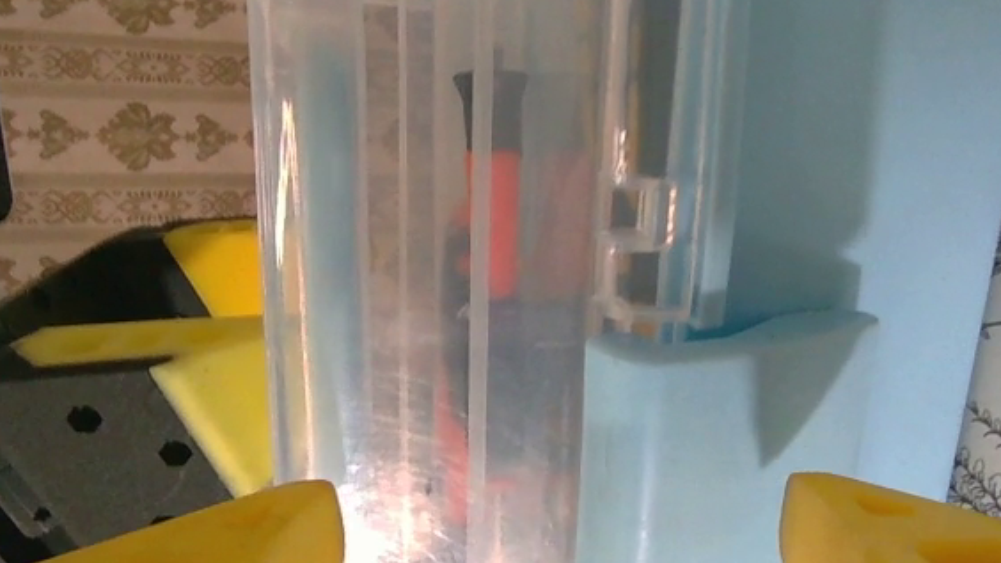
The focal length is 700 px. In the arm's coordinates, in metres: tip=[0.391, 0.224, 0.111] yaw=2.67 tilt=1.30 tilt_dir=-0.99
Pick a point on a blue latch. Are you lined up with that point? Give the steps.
Blue latch: at (717, 476)
Going straight down, the gripper lands at: (640, 501)
Gap right in the picture ≈ 0.003 m
Gap up in the picture ≈ 0.004 m
Picture right, in the arm's axes = (cos(yaw), sin(yaw)) = (cos(2.67), sin(2.67)) = (-0.891, 0.454)
Picture up, in the arm's axes = (-sin(yaw), cos(yaw)) = (-0.454, -0.891)
Move = gap right · picture right + gap up · picture up = 0.003 · (-0.891, 0.454) + 0.004 · (-0.454, -0.891) = (-0.004, -0.002) m
Target = tip + move = (0.391, 0.224) + (-0.004, -0.002) = (0.387, 0.222) m
Length of the move = √((-0.004)² + (-0.002)²) = 0.004 m
Lined up (within 0.02 m)? 0.004 < 0.02, so yes
